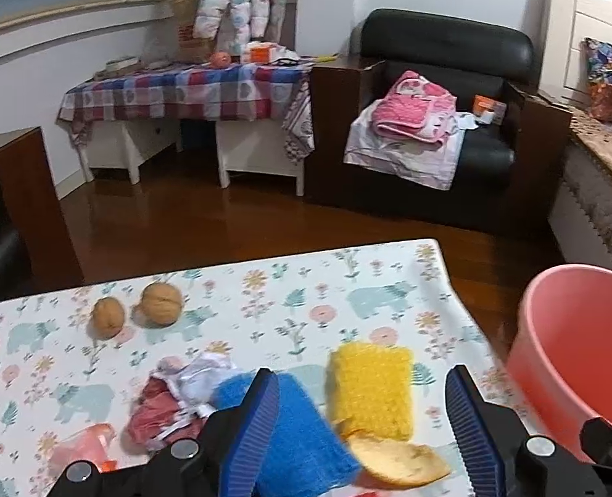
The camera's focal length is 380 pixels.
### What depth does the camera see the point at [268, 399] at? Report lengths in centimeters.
About 10.5 cm from the camera.

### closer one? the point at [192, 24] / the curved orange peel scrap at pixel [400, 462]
The curved orange peel scrap at pixel [400, 462], it seems.

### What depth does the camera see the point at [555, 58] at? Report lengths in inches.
It's about 52.0 in away.

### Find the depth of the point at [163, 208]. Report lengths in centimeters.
I'd say 155.3 cm.

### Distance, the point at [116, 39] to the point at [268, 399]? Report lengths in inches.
Best guess: 91.7 in.

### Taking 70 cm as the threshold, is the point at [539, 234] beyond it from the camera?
Yes.

